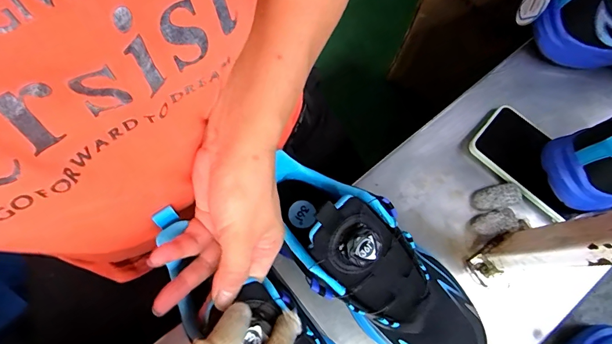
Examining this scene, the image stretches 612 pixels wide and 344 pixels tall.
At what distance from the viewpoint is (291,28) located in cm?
25.3

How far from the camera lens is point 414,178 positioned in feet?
1.375

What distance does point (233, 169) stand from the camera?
24.3cm

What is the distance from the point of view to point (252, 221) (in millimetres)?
246

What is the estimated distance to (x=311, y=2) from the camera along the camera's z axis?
10.17 inches

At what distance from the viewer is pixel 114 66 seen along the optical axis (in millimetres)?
157

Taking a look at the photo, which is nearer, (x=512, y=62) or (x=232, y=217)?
(x=232, y=217)

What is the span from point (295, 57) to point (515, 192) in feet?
0.948

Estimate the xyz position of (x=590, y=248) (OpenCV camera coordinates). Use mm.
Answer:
(194, 52, 260)

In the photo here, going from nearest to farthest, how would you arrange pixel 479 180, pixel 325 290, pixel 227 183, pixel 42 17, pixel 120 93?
pixel 42 17 < pixel 120 93 < pixel 227 183 < pixel 325 290 < pixel 479 180

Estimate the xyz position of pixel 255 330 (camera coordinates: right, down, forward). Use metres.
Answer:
(-0.034, 0.106, 0.256)

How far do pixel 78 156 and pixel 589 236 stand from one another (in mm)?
320

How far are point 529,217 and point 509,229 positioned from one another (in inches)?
1.88

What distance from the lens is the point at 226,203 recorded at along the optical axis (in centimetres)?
24.3

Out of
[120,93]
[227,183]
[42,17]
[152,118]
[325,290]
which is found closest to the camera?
[42,17]

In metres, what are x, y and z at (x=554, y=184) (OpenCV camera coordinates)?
(0.254, 0.013, 0.391)

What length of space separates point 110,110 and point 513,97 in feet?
1.510

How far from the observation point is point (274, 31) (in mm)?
250

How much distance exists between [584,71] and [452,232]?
28.6 cm

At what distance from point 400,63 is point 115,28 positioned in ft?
3.545

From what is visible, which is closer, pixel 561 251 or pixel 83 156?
pixel 83 156

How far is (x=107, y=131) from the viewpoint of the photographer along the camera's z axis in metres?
0.191

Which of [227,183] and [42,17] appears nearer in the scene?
[42,17]
